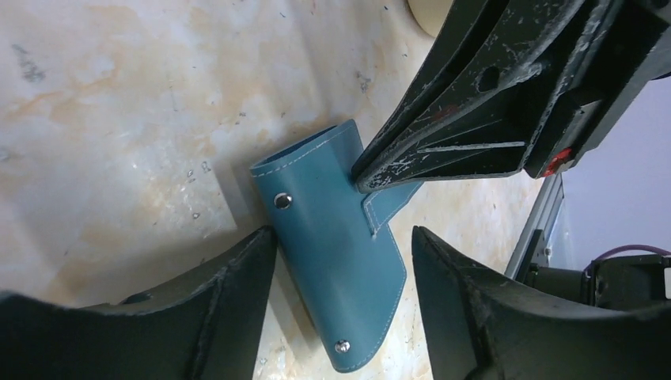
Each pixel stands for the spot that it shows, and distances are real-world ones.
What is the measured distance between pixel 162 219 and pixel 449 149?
121 mm

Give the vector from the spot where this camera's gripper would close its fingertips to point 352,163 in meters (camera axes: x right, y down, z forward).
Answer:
(0.006, -0.033, 0.027)

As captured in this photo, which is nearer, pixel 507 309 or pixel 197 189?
pixel 507 309

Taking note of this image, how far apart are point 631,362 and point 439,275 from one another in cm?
6.5

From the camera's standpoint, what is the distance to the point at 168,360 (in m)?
0.061

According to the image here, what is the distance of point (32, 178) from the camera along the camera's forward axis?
0.095 metres

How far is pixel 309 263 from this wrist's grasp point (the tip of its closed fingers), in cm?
1.8

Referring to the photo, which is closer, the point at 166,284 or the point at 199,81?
the point at 166,284

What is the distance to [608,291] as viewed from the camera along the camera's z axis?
0.365 m

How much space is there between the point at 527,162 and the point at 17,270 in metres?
0.192

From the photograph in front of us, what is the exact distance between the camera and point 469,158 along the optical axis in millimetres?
167

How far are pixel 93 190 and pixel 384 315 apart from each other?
13.8 centimetres

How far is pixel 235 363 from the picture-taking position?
9.7cm

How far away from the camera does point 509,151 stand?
0.525 ft

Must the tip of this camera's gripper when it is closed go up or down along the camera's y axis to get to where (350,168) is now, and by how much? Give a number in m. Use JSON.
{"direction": "up", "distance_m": 0.030}

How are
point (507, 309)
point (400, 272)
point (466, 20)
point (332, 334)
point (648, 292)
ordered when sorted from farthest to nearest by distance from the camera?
point (648, 292)
point (400, 272)
point (332, 334)
point (466, 20)
point (507, 309)

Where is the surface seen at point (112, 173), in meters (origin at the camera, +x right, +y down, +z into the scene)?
(-0.074, -0.005, 0.109)

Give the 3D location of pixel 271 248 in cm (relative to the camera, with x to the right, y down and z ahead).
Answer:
(-2.9, 2.4, 14.2)

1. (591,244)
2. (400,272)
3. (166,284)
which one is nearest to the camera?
(166,284)

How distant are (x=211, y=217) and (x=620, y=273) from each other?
16.87 inches

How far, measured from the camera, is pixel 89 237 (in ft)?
0.342

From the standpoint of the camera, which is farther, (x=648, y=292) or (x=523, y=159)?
(x=648, y=292)

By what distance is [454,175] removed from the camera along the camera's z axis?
0.557ft

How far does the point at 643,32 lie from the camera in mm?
103

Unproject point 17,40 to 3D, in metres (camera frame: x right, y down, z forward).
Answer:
(-0.089, -0.041, 0.093)

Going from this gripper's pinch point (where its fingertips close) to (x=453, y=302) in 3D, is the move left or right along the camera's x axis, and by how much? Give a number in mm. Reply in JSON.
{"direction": "right", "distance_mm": 30}

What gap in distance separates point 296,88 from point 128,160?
3.29 inches
